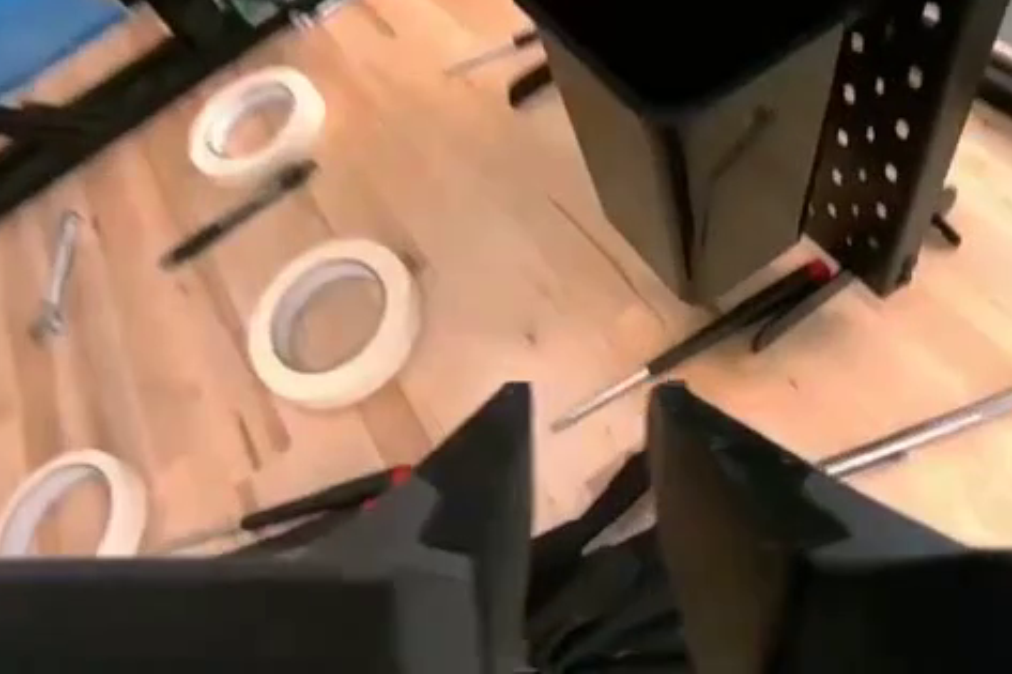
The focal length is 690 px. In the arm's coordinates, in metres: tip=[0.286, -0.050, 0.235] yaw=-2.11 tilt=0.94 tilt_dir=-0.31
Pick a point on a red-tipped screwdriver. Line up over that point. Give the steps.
Red-tipped screwdriver: at (696, 343)
Spot straight below the gripper: (710, 609)
Gap right in the image ~ 0.010 m (measured parallel to the ground, though from here the point appears left of the landing spot)
Gap up in the image ~ 0.132 m
Image right, in the arm's axes = (cos(yaw), sin(yaw)) = (cos(-2.11), sin(-2.11)) = (-0.513, -0.858)
Image up, in the arm's axes = (-sin(yaw), cos(yaw)) = (0.858, -0.513)
Move = gap right * image right + gap up * image up = 0.010 * (-0.513, -0.858) + 0.132 * (0.858, -0.513) = (0.108, -0.076) m
Goal = tip + move = (0.286, -0.050) + (0.108, -0.076) = (0.394, -0.126) m
Length of the move = sqrt(0.108**2 + (-0.076)**2) = 0.132 m
Lined up to begin with (within 0.02 m)? 0.132 >= 0.02, so no
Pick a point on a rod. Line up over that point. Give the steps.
Rod: at (955, 424)
Spot straight below the gripper: (710, 609)
Gap right in the image ~ 0.122 m
Gap up in the image ~ 0.075 m
Image right, in the arm's axes = (cos(yaw), sin(yaw)) = (cos(-2.11), sin(-2.11)) = (-0.513, -0.858)
Image up, in the arm's axes = (-sin(yaw), cos(yaw)) = (0.858, -0.513)
Move = gap right * image right + gap up * image up = 0.122 * (-0.513, -0.858) + 0.075 * (0.858, -0.513) = (0.002, -0.143) m
Goal = tip + move = (0.286, -0.050) + (0.002, -0.143) = (0.288, -0.193) m
Length of the move = sqrt(0.002**2 + (-0.143)**2) = 0.143 m
Lined up to begin with (within 0.02 m)? 0.143 >= 0.02, so no
